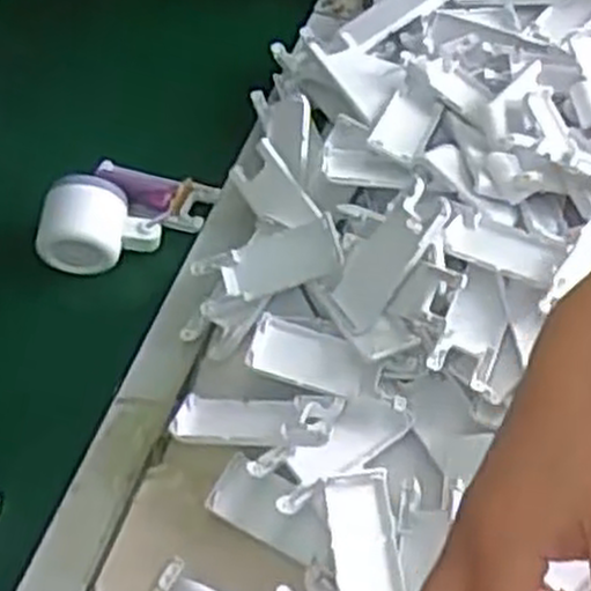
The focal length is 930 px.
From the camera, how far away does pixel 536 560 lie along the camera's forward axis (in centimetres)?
30.5

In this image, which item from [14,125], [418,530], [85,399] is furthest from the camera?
[14,125]

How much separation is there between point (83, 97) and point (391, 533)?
0.574 meters

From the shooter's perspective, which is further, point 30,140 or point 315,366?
point 30,140

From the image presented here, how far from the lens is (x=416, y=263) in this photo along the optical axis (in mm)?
586

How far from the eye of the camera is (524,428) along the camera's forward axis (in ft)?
1.077

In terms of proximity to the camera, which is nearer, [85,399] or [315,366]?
[315,366]

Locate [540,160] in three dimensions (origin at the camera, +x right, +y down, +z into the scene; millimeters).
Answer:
(162, -89, 597)

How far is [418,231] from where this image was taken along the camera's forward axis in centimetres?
58.8

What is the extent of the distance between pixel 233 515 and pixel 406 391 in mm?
131

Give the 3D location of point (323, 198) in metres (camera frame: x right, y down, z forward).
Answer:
(0.020, -0.070, 0.659)

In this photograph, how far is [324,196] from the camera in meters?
0.660

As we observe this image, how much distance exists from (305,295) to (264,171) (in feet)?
0.347

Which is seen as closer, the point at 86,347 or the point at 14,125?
the point at 86,347

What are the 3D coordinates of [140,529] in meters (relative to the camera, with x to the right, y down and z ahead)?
(-0.093, 0.141, 0.585)

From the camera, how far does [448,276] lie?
1.866 feet

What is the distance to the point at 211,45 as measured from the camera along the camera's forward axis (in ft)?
2.869

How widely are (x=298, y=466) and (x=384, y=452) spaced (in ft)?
0.177

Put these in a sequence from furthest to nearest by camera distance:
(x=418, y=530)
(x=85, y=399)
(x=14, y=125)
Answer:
(x=14, y=125)
(x=85, y=399)
(x=418, y=530)

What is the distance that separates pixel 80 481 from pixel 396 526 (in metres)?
0.202

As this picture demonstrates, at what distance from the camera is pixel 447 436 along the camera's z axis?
587mm

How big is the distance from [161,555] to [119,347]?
206mm

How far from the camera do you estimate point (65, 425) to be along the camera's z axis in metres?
0.742
